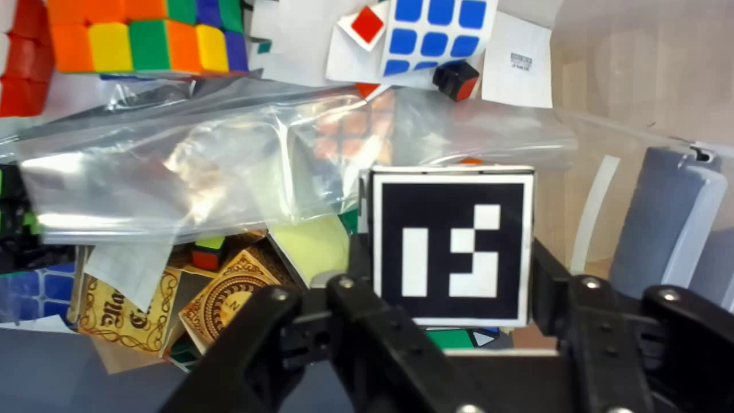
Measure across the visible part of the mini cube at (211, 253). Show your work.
Physical span: about 2.1 cm
Opposite edges: (192, 255), (227, 253)
Span in pixels = sqrt((227 - 192)^2 + (255 - 253)^2) = 35 px
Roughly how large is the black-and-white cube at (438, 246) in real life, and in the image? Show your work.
Physical span: about 5.5 cm
Opposite edges: (371, 246), (530, 246)
Span in pixels = 530 - 371 = 159 px
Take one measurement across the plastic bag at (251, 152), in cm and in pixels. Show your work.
Physical span: about 28.2 cm
Opposite edges: (29, 192), (512, 107)
Span in pixels = sqrt((512 - 29)^2 + (192 - 107)^2) = 490 px
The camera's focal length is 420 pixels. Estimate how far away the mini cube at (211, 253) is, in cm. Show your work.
Distance from the camera = focal length * physical span / span in pixels = 420 * 2.1 / 35 = 25.2 cm
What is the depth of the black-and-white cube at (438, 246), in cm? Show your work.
Distance from the camera = focal length * physical span / span in pixels = 420 * 5.5 / 159 = 14.5 cm
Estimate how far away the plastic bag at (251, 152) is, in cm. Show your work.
Distance from the camera = focal length * physical span / span in pixels = 420 * 28.2 / 490 = 24.2 cm
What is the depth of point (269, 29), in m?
0.212
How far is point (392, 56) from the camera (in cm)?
25.2
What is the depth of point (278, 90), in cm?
25.8
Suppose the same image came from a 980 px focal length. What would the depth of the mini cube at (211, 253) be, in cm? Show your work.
Distance from the camera = focal length * physical span / span in pixels = 980 * 2.1 / 35 = 58.8 cm
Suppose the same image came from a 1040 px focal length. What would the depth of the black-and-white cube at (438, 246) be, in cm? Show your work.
Distance from the camera = focal length * physical span / span in pixels = 1040 * 5.5 / 159 = 36.0 cm
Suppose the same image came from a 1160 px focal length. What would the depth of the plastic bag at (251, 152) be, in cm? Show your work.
Distance from the camera = focal length * physical span / span in pixels = 1160 * 28.2 / 490 = 66.8 cm
